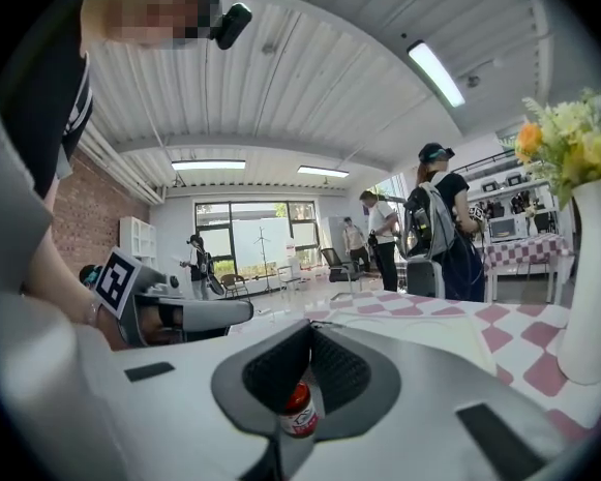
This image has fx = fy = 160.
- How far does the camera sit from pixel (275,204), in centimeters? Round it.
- 463 cm
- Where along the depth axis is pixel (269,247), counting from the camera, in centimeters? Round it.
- 445 cm
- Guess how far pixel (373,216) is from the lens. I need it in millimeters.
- 2190 mm
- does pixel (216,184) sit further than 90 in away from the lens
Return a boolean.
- true
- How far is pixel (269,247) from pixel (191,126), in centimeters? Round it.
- 336 cm
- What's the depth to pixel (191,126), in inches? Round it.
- 69 in
